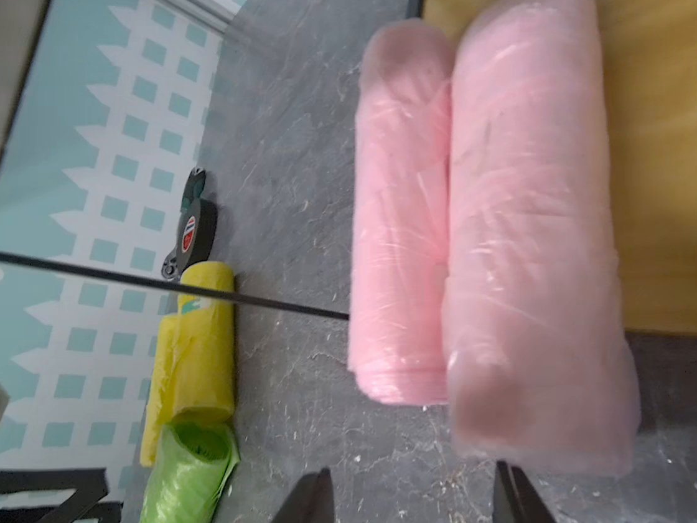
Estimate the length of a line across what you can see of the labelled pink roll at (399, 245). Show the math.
Real size ≈ 14.4 cm
Edges: (396, 404), (404, 21)
Size in the image = √((404 − 396)² + (404 − 21)²) = 383 px
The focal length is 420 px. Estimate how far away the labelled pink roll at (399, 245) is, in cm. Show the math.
Depth = focal length × real size ÷ size in the image = 420 × 14.4 ÷ 383 = 15.8 cm
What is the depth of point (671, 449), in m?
0.124
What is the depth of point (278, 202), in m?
0.383
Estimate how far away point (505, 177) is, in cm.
11.7
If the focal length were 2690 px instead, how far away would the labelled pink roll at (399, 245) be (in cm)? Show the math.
Depth = focal length × real size ÷ size in the image = 2690 × 14.4 ÷ 383 = 101.1 cm
